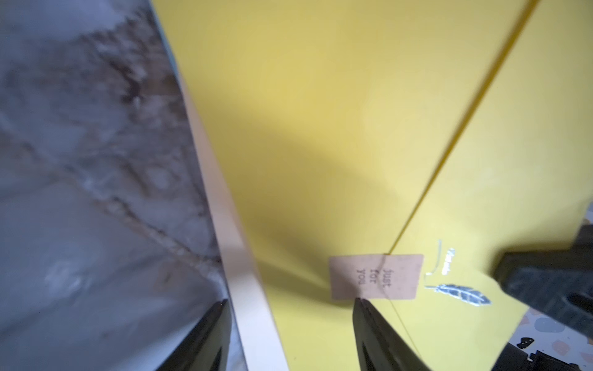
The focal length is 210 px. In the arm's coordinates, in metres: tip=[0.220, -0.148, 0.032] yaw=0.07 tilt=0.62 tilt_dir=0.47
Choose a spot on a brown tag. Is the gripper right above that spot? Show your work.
Brown tag: at (377, 276)
Spot straight below the gripper: (279, 293)
Gap right in the image ≈ 0.041 m
Gap up in the image ≈ 0.008 m
Image right, in the arm's axes = (cos(yaw), sin(yaw)) = (cos(0.07), sin(0.07)) = (0.998, 0.070)
Image up, in the arm's axes = (-sin(yaw), cos(yaw)) = (-0.070, 0.998)
Move = gap right × image right + gap up × image up = 0.041 × (0.998, 0.070) + 0.008 × (-0.070, 0.998) = (0.040, 0.011) m
Target = tip + move = (0.220, -0.148) + (0.040, 0.011) = (0.260, -0.137) m
Distance to move = √(0.040² + 0.011²) = 0.041 m
Lined up (within 0.02 m)? 0.041 ≥ 0.02, so no
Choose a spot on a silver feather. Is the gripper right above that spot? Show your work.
Silver feather: at (466, 294)
Spot straight below the gripper: (279, 293)
Gap right in the image ≈ 0.078 m
Gap up in the image ≈ -0.001 m
Image right, in the arm's axes = (cos(yaw), sin(yaw)) = (cos(0.07), sin(0.07)) = (0.998, 0.070)
Image up, in the arm's axes = (-sin(yaw), cos(yaw)) = (-0.070, 0.998)
Move = gap right × image right + gap up × image up = 0.078 × (0.998, 0.070) + (-0.001) × (-0.070, 0.998) = (0.078, 0.004) m
Target = tip + move = (0.220, -0.148) + (0.078, 0.004) = (0.298, -0.144) m
Distance to move = √(0.078² + 0.004²) = 0.078 m
Lined up (within 0.02 m)? 0.078 ≥ 0.02, so no
